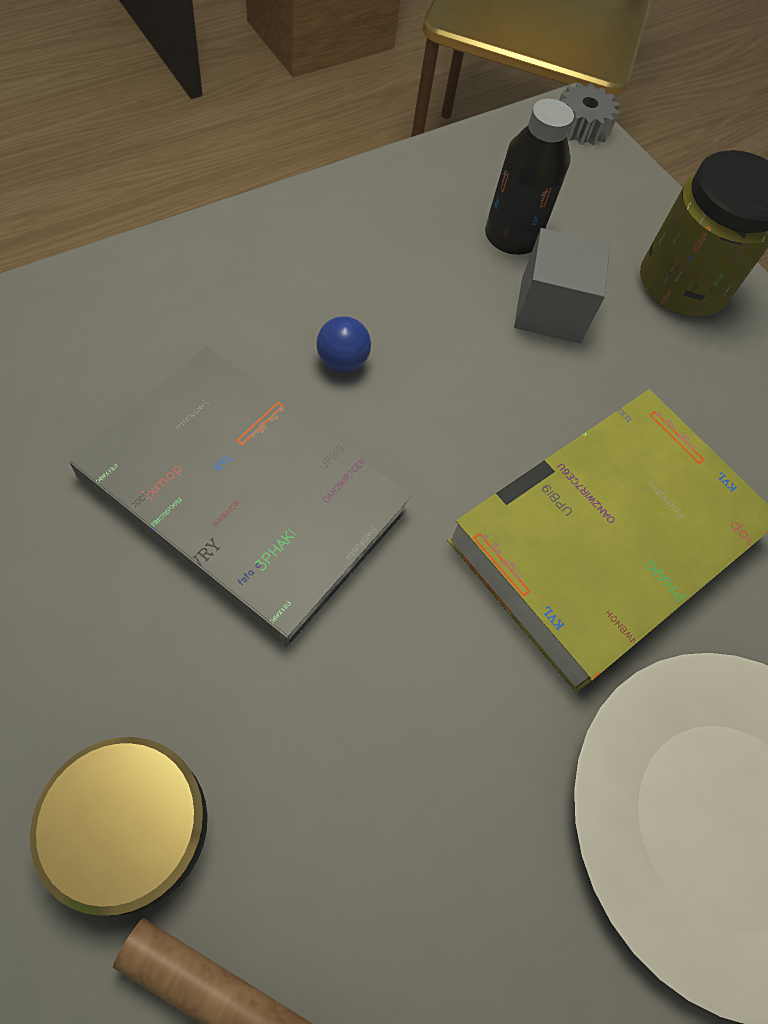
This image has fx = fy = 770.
What distance separates the ball at pixel x=343, y=344 from the camera? (in cm) Answer: 54.2
For this image, is the block at pixel x=562, y=286 less than 100 cm away from the camera? True or false? Answer: True
Of the two, the gear at pixel x=590, y=113 and the jar at pixel x=710, y=235, which is closest to the camera? Answer: jar
Need the farther of pixel x=143, y=936 and pixel x=587, y=112 from the camera. Answer: pixel x=587, y=112
Given 30 cm, is pixel x=727, y=375 nearer the camera than that? True or false? Answer: False
Let me know the depth of pixel x=765, y=258. (in cm) Answer: 204.3
